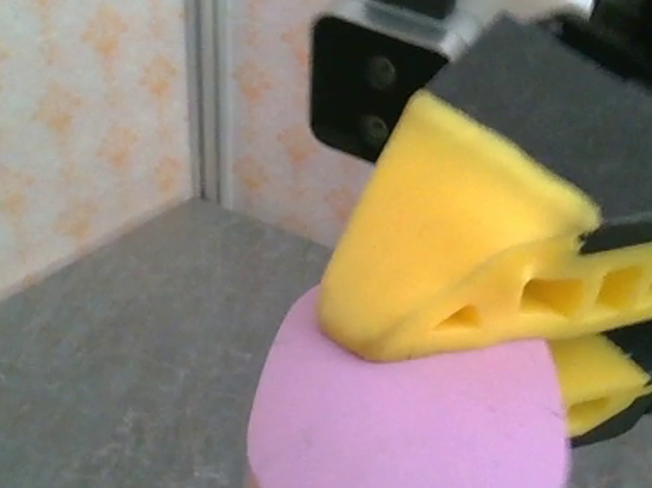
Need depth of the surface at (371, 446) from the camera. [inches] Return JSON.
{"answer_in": 3.2}
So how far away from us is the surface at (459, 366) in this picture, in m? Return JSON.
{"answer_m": 0.092}
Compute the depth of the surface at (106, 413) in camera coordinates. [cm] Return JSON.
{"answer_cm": 57.3}
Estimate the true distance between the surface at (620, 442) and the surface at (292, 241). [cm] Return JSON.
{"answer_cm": 43.9}
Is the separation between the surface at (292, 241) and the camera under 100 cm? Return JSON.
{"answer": true}
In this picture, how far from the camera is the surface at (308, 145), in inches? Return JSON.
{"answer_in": 33.4}
